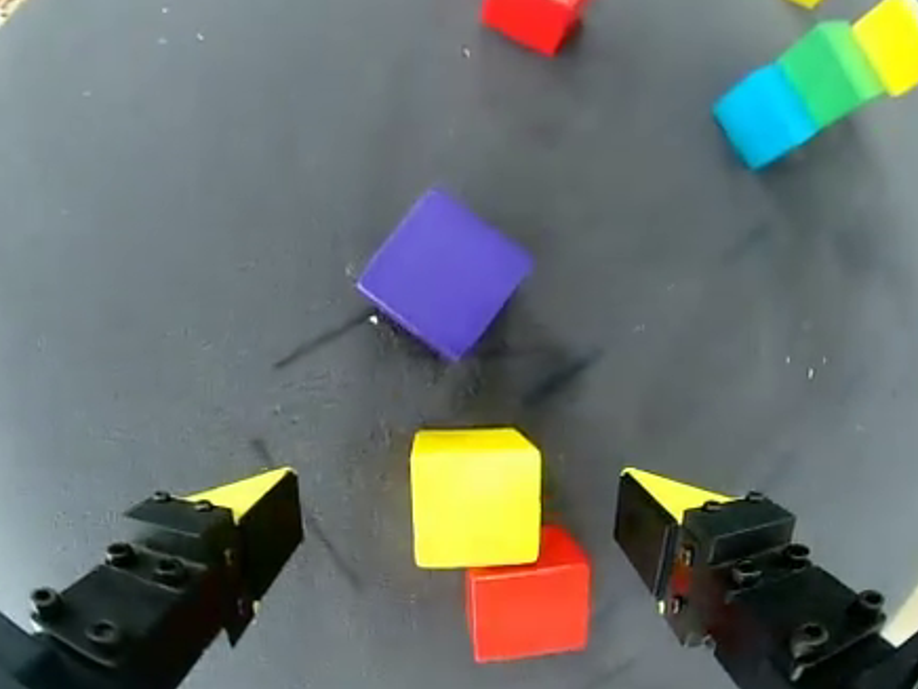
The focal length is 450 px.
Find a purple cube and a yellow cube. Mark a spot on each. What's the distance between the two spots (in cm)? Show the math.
Purple cube: pixel (445, 270), depth ≈ 9.9 cm
Yellow cube: pixel (474, 496), depth ≈ 9.4 cm
Offset across the image ≈ 5.1 cm
Depth offset = 9.9 - 9.4 = 0.5 cm
Total distance = √(offset across the image² + depth offset²) = √(5.1² + 0.5²) = 5.1 cm
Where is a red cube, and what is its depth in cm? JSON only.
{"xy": [527, 597], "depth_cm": 9.4}
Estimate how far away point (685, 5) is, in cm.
14.8
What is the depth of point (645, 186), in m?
0.14
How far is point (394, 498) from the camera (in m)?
0.12
